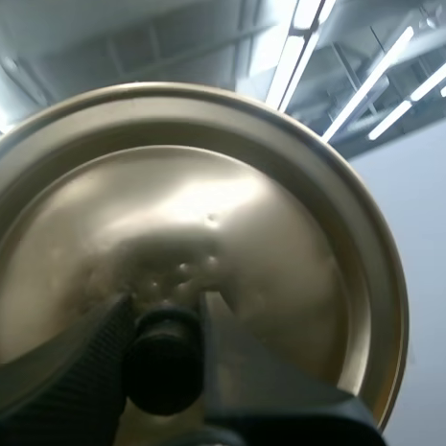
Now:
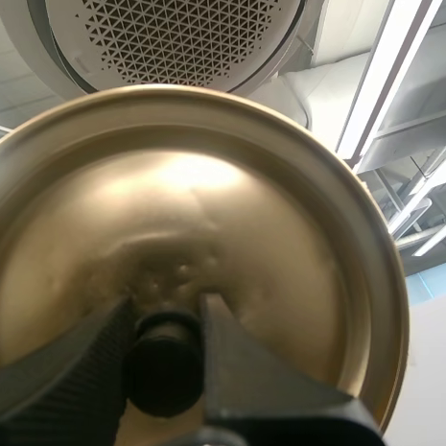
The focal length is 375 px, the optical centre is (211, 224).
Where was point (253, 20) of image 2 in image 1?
out of view
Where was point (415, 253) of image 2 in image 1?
[369, 135]
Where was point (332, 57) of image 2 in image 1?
out of view
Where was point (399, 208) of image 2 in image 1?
[356, 88]
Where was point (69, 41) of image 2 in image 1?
out of view
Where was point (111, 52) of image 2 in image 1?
out of view
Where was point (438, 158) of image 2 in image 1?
[399, 28]
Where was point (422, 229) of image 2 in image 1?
[377, 111]
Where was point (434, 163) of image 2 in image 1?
[395, 34]
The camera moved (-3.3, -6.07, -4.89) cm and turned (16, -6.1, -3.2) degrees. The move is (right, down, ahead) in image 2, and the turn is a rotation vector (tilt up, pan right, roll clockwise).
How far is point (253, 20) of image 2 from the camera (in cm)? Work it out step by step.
In image 1: out of view, so can't triangulate
Depth ≈ 108.9 cm
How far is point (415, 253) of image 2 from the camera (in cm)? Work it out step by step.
In image 1: (369, 135)
Lens distortion: small
Corrected for the turn = (369, 135) rotated by (-16, 6.1, 3.2) degrees = (416, 250)
Shift in y = 250 - 253 = -3 px, too small to triangulate
Depth ≈ 576.4 cm
